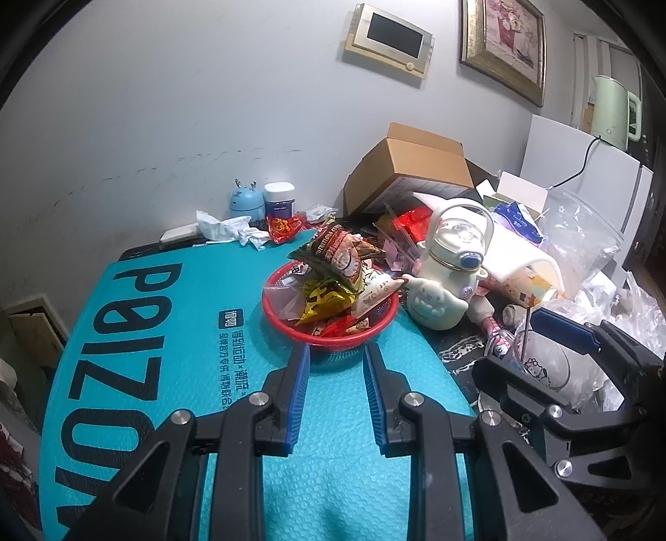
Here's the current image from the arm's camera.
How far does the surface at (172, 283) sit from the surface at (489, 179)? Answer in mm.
about 762 millimetres

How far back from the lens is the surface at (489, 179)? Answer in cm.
about 55.8 centimetres

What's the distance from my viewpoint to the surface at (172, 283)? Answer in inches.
about 16.4 inches

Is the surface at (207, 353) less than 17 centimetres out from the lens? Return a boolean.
false

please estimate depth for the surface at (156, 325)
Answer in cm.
about 33.2 centimetres

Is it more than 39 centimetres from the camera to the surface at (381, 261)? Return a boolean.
true

